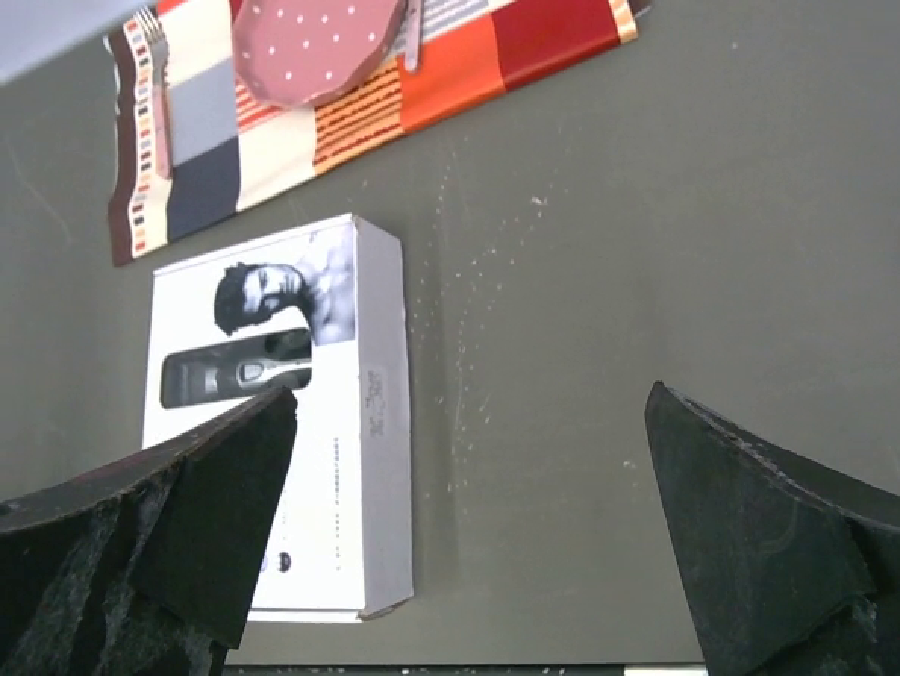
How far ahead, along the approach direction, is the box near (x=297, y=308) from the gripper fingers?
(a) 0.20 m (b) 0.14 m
a
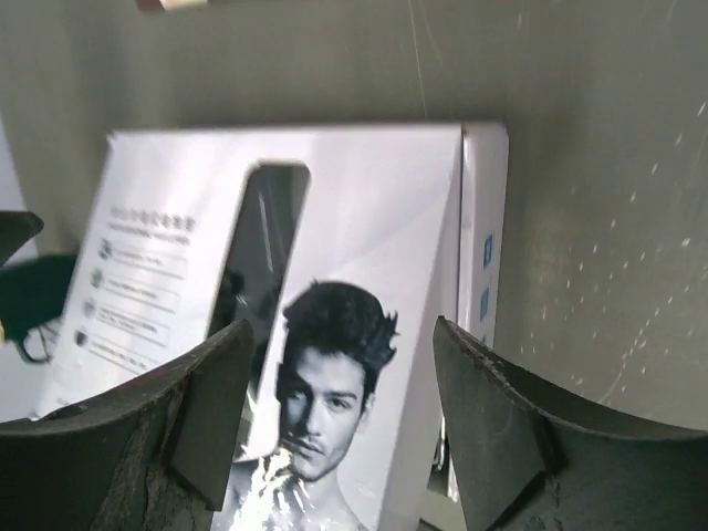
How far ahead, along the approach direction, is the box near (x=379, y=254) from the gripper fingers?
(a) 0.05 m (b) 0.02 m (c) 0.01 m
a
